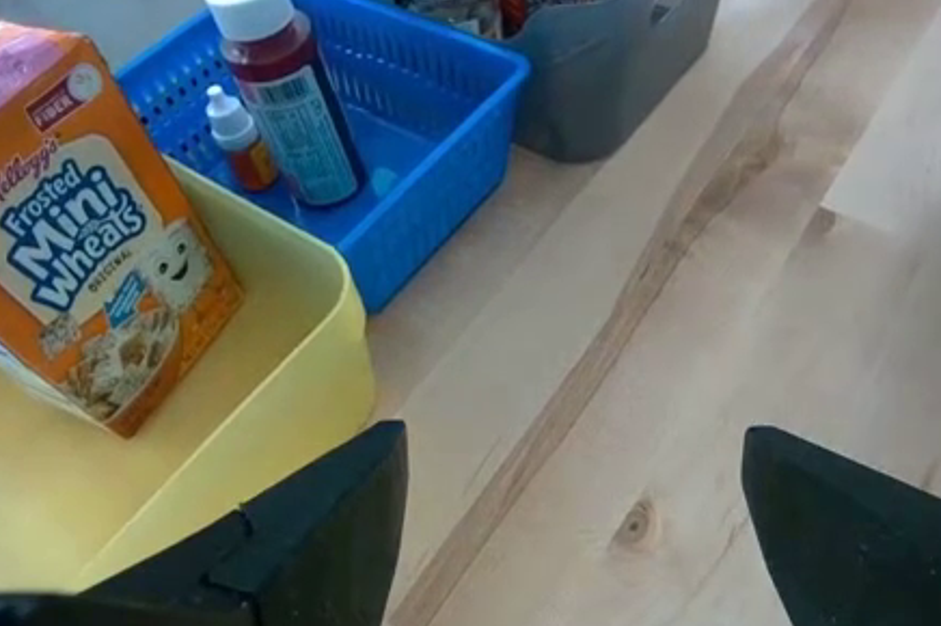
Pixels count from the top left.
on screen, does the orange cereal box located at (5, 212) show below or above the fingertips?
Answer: In the photo, the orange cereal box located at (5, 212) is above the fingertips.
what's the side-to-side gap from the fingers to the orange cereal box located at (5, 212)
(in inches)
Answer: Maybe 5.7 inches left.
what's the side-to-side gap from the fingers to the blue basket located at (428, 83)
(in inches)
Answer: Maybe 1.9 inches left.
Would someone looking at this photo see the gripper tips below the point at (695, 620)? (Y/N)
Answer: N.
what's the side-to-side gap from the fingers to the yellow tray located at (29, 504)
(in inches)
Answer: Maybe 7.2 inches left.
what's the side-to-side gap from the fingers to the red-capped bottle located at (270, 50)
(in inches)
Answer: Maybe 3.8 inches left.
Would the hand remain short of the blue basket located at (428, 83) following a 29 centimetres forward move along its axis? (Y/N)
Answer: N
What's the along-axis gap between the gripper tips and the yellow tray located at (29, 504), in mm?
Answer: Approx. 112 millimetres.
